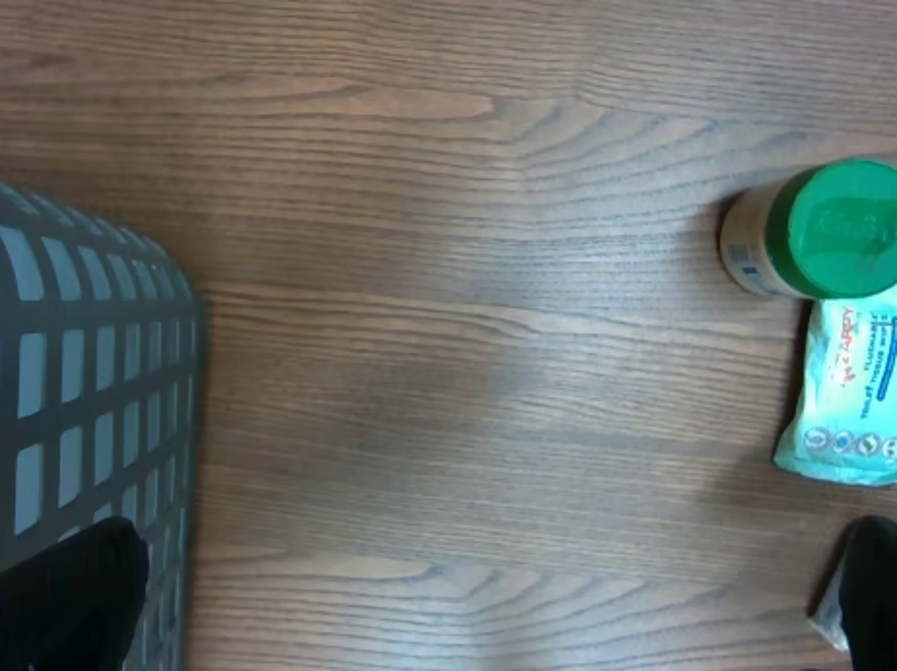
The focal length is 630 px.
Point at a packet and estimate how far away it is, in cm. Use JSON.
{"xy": [876, 338], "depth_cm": 35.3}
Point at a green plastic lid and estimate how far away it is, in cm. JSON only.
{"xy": [847, 220], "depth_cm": 29.1}
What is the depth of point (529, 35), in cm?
36.8
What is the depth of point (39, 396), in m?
0.196
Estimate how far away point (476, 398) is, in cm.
38.4
